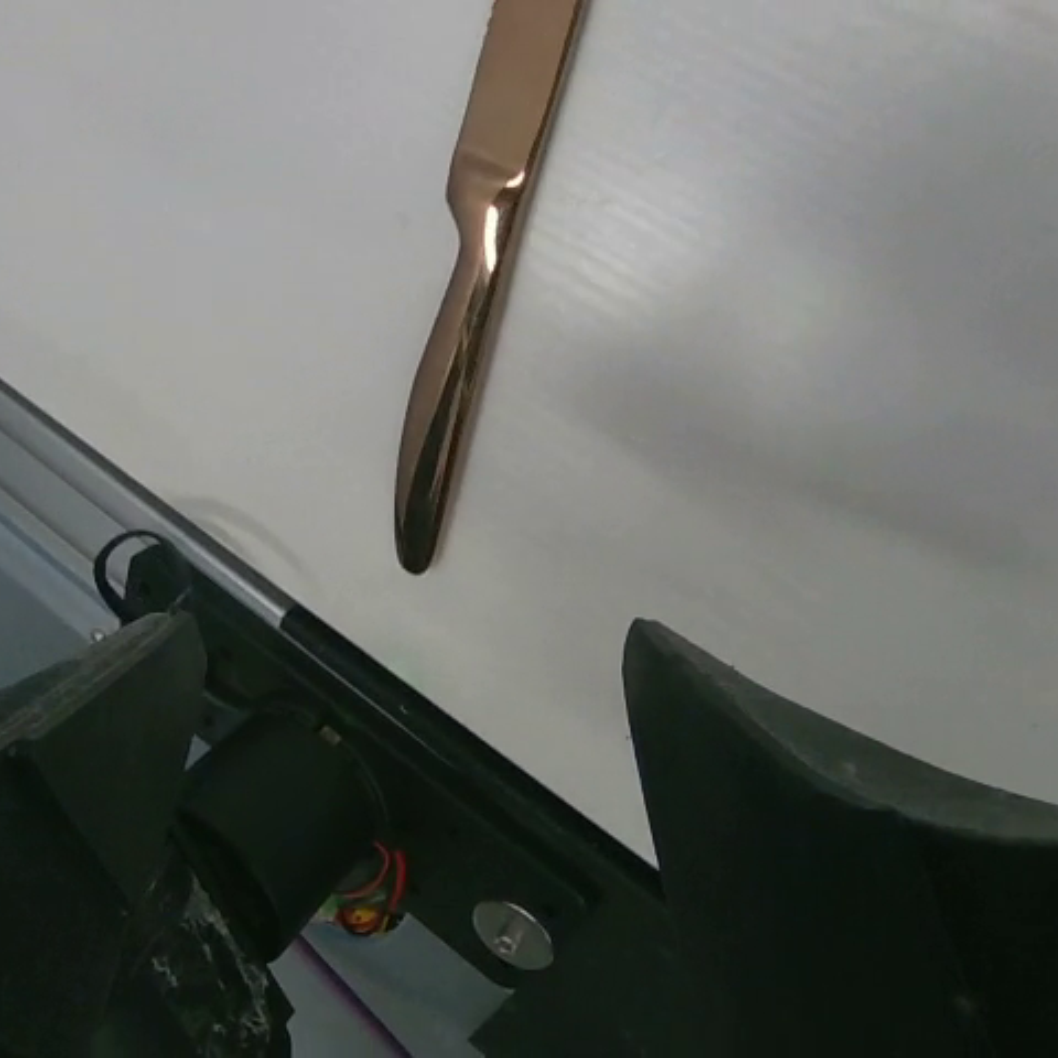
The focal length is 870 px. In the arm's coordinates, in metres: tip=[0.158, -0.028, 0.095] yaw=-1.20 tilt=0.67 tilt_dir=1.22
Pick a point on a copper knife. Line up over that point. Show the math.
Copper knife: at (519, 78)
Going straight down, the gripper lands at: (589, 475)
Error right in the picture ≈ -0.021 m
Error up in the picture ≈ 0.087 m
Picture right, in the arm's axes = (cos(yaw), sin(yaw)) = (cos(-1.20), sin(-1.20)) = (0.362, -0.932)
Picture up, in the arm's axes = (-sin(yaw), cos(yaw)) = (0.932, 0.362)
Move = error right * picture right + error up * picture up = -0.021 * (0.362, -0.932) + 0.087 * (0.932, 0.362) = (0.073, 0.051) m
New position = tip + move = (0.158, -0.028) + (0.073, 0.051) = (0.231, 0.023) m
Distance to move = sqrt(0.073^2 + 0.051^2) = 0.089 m
Already lined up (within 0.02 m)? 0.089 >= 0.02, so no
